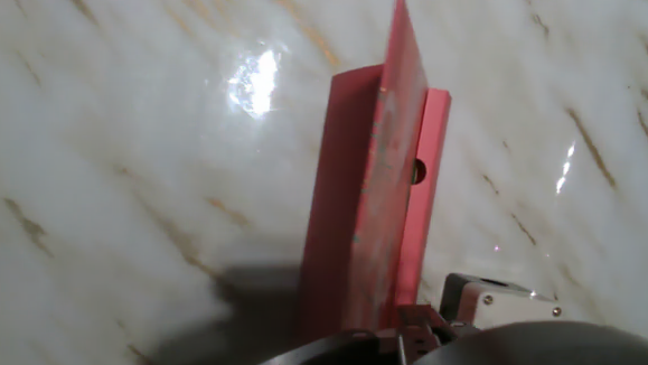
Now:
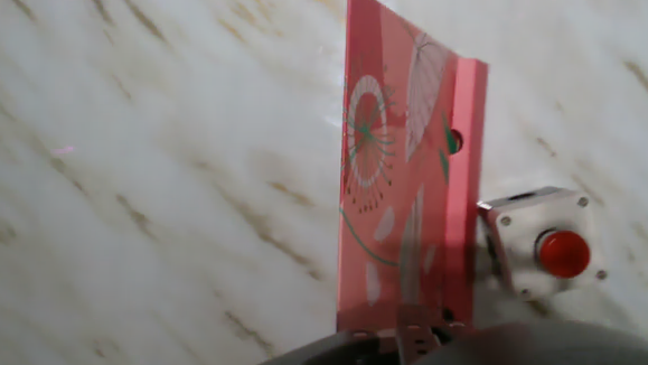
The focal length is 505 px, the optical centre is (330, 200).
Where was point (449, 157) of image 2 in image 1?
[411, 186]
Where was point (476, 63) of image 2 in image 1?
[445, 94]
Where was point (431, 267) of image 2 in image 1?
[386, 302]
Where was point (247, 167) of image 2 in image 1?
[179, 177]
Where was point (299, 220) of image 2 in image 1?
[234, 242]
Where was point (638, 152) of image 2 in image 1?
[571, 199]
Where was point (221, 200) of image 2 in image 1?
[141, 213]
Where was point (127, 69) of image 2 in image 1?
[36, 44]
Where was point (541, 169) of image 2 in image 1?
[486, 208]
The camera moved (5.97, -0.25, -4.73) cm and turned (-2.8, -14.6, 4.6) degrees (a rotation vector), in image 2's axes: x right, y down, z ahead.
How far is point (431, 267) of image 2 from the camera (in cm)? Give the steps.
Match in image 1: (386, 302)
Lens distortion: small
Corrected for the turn = (386, 302) rotated by (2.8, 14.6, -4.6) degrees = (530, 272)
Disparity in x = 530 - 431 = 99 px
Pixels from centre = 530 - 330 = 200 px
Depth = (focal length * move right - pixels from centre * move ahead) / disparity = (505 * 5.97 - 200 * (-4.73)) / 99 = (3014.85 - (-946)) / 99 = 3960.85 / 99 = 40.0 cm
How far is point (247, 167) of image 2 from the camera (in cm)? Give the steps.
Match in image 1: (179, 177)
Lens distortion: small
Corrected for the turn = (179, 177) rotated by (2.8, 14.6, -4.6) degrees = (309, 160)
Disparity in x = 309 - 247 = 62 px
Pixels from centre = 309 - 330 = -21 px
Depth = (focal length * move right - pixels from centre * move ahead) / disparity = (505 * 5.97 - (-21) * (-4.73)) / 62 = (3014.85 - 99.33) / 62 = 2915.52 / 62 = 47.0 cm
